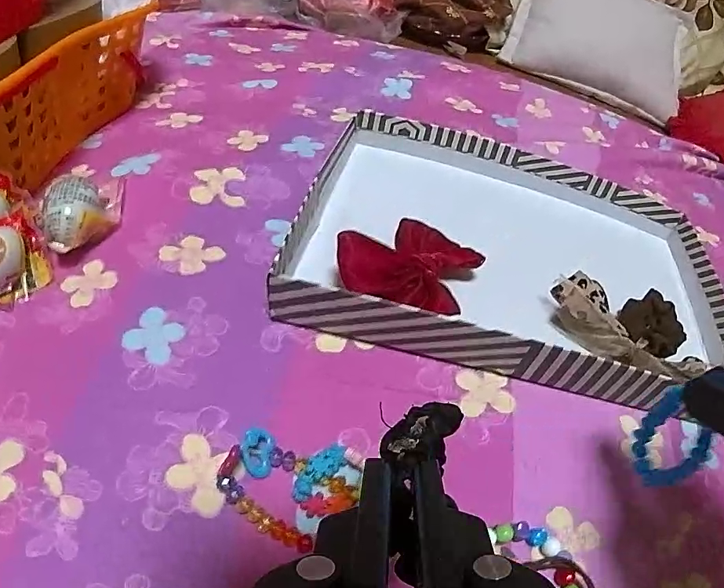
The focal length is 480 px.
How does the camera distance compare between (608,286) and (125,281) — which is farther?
(608,286)

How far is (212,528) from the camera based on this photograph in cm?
19.0

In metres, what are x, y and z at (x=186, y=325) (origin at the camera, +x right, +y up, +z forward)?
(-0.102, -0.016, 0.267)

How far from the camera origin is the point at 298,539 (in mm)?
190

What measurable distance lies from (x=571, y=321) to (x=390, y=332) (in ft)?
0.40

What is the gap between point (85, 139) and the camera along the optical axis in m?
0.41

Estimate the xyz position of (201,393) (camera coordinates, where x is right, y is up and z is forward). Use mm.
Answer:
(-84, -49, 238)

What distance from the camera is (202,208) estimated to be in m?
0.34

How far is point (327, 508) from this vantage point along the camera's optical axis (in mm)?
199

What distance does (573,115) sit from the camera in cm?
59.8

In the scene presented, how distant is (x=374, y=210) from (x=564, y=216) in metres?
0.17

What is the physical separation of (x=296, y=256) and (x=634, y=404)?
23.3 centimetres

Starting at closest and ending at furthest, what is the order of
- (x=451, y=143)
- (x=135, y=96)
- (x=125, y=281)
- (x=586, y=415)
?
1. (x=586, y=415)
2. (x=125, y=281)
3. (x=451, y=143)
4. (x=135, y=96)

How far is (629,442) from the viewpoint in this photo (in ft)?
0.81

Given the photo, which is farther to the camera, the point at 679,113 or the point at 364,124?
the point at 679,113

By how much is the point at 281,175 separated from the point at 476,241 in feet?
0.54

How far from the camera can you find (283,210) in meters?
0.35

